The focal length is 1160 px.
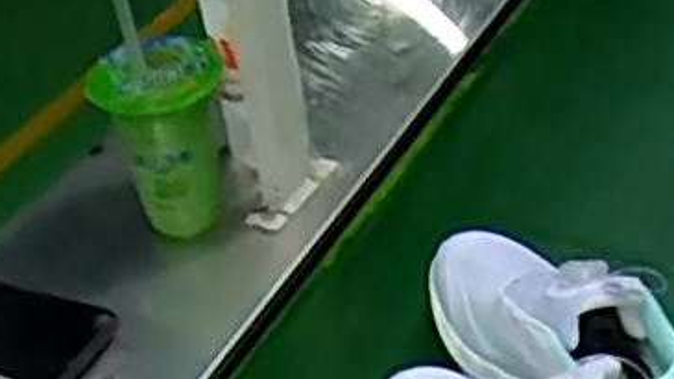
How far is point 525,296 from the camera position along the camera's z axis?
696 millimetres

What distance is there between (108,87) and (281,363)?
23.4 centimetres

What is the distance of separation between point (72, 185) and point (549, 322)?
43.2 centimetres

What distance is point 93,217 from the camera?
0.91 m

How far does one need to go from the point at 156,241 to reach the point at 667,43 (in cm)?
47.0

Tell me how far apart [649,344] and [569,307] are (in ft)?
0.20

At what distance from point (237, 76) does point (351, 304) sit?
0.19m

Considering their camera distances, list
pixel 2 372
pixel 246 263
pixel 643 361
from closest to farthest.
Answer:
pixel 643 361 < pixel 2 372 < pixel 246 263

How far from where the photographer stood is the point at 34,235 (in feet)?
2.92

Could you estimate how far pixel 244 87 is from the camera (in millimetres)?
856

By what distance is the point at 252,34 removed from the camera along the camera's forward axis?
2.723ft

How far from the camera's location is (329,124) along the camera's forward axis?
3.126ft

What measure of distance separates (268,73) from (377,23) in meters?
0.28

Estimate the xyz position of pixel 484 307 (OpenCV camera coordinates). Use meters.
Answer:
(0.093, 0.074, 0.731)

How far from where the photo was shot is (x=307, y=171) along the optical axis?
0.90 meters

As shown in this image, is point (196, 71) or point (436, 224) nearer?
point (196, 71)

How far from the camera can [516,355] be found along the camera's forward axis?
69.3cm

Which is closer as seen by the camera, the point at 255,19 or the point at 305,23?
the point at 255,19

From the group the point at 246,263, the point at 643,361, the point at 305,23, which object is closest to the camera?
the point at 643,361

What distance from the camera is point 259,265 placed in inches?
33.88

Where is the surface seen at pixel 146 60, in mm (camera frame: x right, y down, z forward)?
(-132, -90, 823)

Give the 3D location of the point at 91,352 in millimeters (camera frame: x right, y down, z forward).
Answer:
(-160, 106, 782)

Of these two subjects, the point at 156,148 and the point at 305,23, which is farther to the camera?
the point at 305,23
